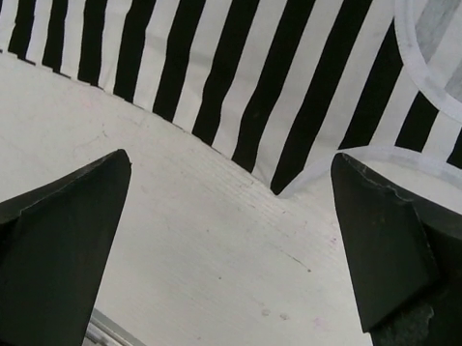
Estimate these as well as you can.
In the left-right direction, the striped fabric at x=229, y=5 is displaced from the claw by 0.008 m left.
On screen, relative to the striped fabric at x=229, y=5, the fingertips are lower.
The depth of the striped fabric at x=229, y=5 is 0.296 m.
